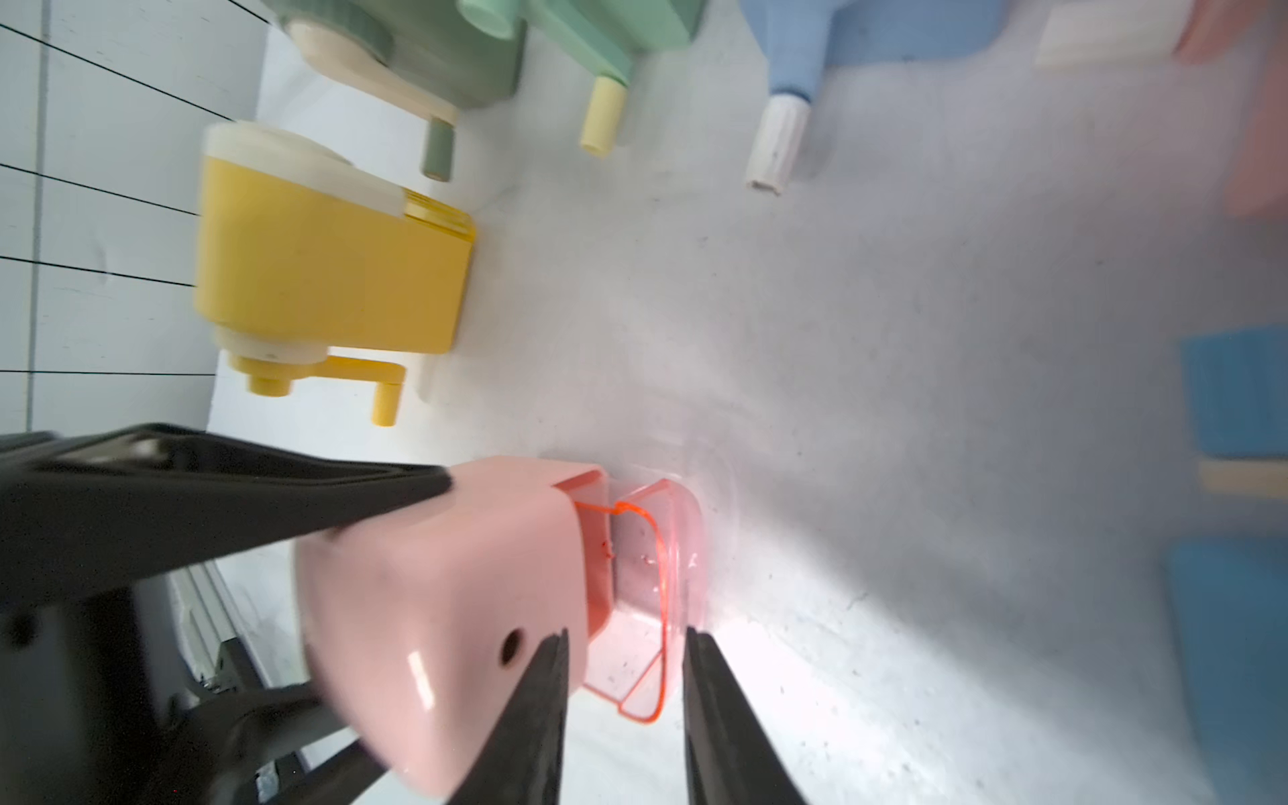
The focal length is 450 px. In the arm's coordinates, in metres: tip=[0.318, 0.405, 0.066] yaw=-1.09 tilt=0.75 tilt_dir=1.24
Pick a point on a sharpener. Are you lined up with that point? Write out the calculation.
Sharpener: at (447, 593)
Going straight down, the gripper lands at: (721, 587)
Offset right in the image: about -0.027 m
Offset up in the image: about 0.014 m
Image right, in the arm's axes = (cos(yaw), sin(yaw)) = (cos(-1.09), sin(-1.09)) = (0.462, -0.887)
Image up, in the arm's axes = (-sin(yaw), cos(yaw)) = (0.887, 0.462)
Move = offset right * image right + offset up * image up = -0.027 * (0.462, -0.887) + 0.014 * (0.887, 0.462) = (0.000, 0.030) m
Goal = tip + move = (0.318, 0.405) + (0.000, 0.030) = (0.318, 0.435) m
Length of the move = sqrt(0.000^2 + 0.030^2) = 0.030 m
Lined up (within 0.02 m)? 0.030 >= 0.02, so no
